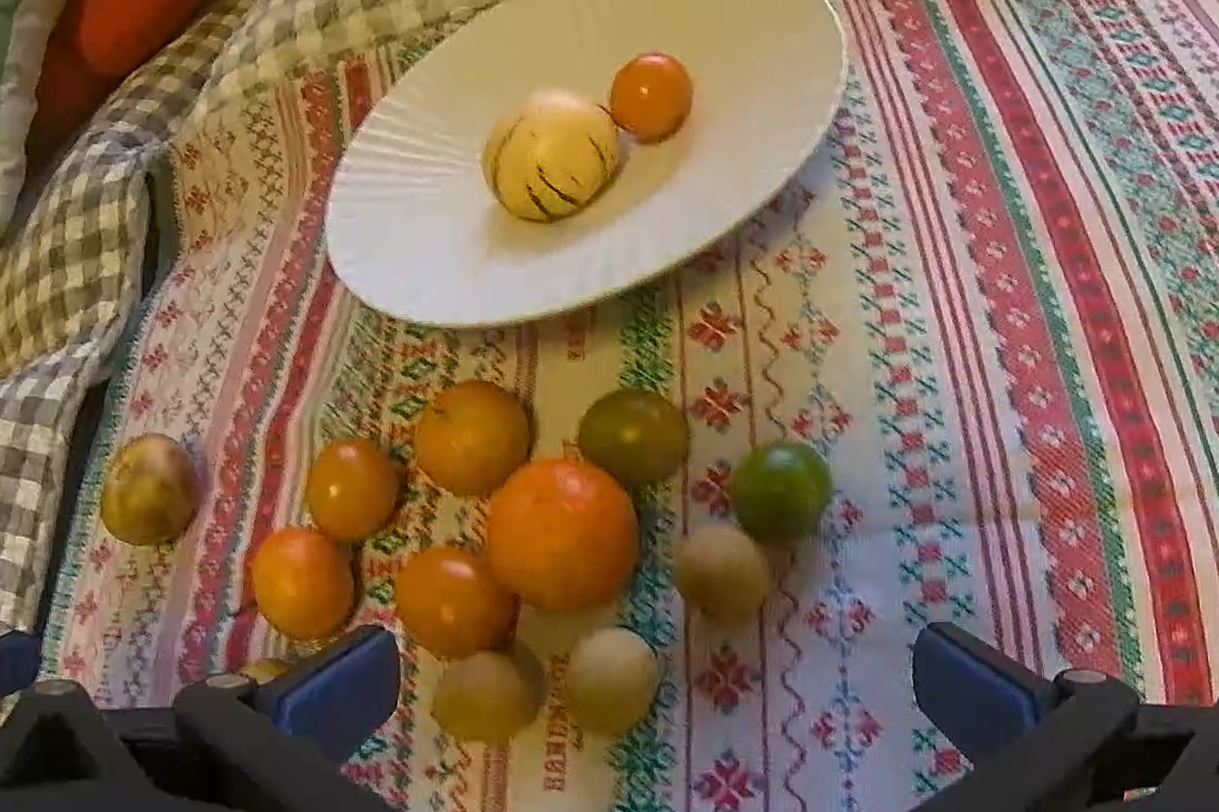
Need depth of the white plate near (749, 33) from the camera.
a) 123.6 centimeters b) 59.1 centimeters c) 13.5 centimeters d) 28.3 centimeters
d) 28.3 centimeters
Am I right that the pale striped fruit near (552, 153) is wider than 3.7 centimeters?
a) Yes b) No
a) Yes
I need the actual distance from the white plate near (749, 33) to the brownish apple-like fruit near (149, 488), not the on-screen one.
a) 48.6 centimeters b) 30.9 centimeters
b) 30.9 centimeters
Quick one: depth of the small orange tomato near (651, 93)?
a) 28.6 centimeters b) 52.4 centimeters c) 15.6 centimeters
a) 28.6 centimeters
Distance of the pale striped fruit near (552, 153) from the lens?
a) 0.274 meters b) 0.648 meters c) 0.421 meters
a) 0.274 meters
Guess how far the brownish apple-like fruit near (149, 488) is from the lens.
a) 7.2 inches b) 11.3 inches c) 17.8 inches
b) 11.3 inches
